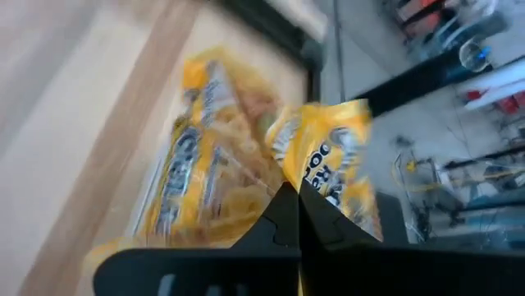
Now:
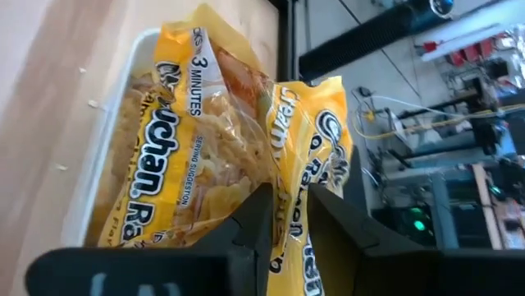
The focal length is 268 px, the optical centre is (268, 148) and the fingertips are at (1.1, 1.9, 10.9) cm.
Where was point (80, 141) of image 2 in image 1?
[134, 187]
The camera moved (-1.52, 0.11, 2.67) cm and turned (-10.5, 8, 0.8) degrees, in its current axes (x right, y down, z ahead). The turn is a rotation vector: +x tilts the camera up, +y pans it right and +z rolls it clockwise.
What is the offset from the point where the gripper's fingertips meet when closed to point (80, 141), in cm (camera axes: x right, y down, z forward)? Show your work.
In image 1: (134, 187)
Lens distortion: small
Without the rotation = (134, 187) rotated by (10.5, -8, -0.8) degrees = (85, 141)
Shift in x = 85 − 80 = 5 px, too small to triangulate
Depth ≈ 17.1 cm
Right of the camera = (x − centre x) × depth / focal length = (80 − 268) × 17.1 / 268 = -12.0 cm
Down from the camera = (y − centre y) × depth / focal length = (141 − 148) × 17.1 / 268 = -0.4 cm
Offset = (right, down, depth) − fingertips = (-12.0, -0.4, 17.1) − (1.1, 1.9, 10.9) = (-13.1, -2.3, 6.2) cm
Between the fingers? no
